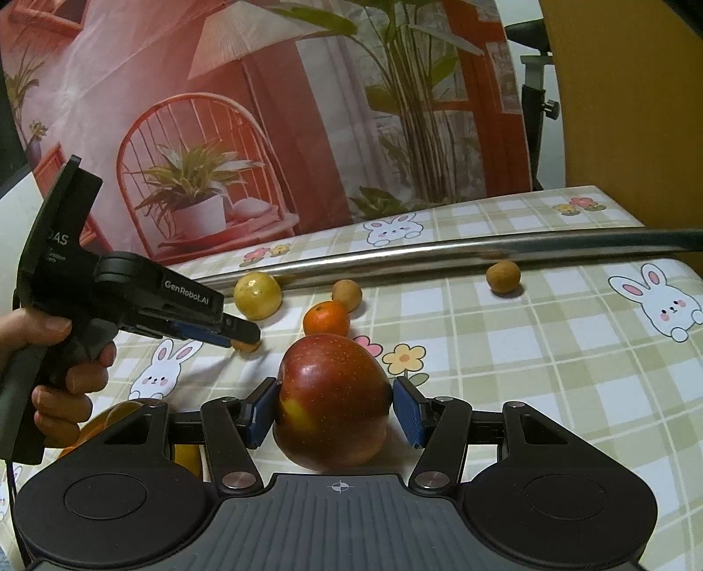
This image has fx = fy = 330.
Operator: Kindly provide the distance between the red apple near x=335, y=399 and the yellow fruit near x=257, y=292. Round it. Use a full sentence.
Robot: The real-world distance between the red apple near x=335, y=399 and the yellow fruit near x=257, y=292 is approximately 0.22 metres.
Operator: How much jaw opening does the yellow fruit near x=257, y=292 require? Round it. Use a full sentence.
Robot: A grasp on the yellow fruit near x=257, y=292 requires a jaw opening of about 0.05 metres.
Operator: In terms of distance to the camera, which is greater: the yellow fruit near x=257, y=292 or the red apple? Use a full sentence.
Robot: Of the yellow fruit near x=257, y=292 and the red apple, the one sitting further away is the yellow fruit.
